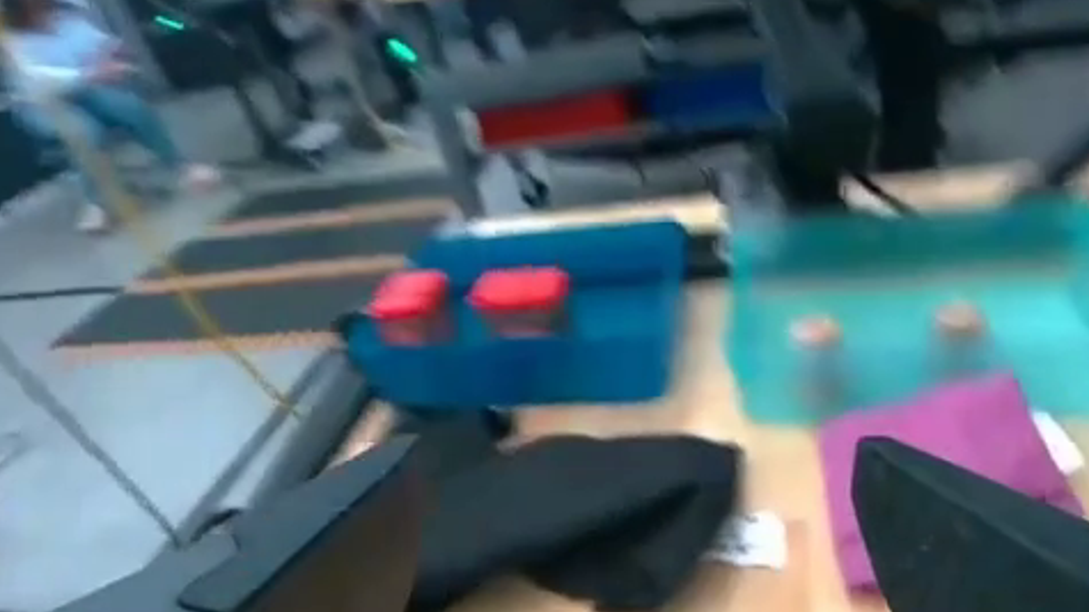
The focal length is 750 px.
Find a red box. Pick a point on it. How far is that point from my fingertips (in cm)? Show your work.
Where the fingertips would meet: at (643, 478), depth ≈ 11.0 cm
Red box: at (409, 306), depth ≈ 58.5 cm
Forward = object depth − fingertip depth = 58.5 − 11.0 = 47.5 cm
Right of the fingertips ≈ -14.0 cm
Down from the fingertips ≈ -5.3 cm
Distance = √(forward² + right² + down²) = √(47.5² + (-14.0)² + (-5.3)²) = 49.8 cm
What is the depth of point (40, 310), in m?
3.37
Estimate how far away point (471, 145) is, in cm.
246.6
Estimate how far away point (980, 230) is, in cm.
56.9
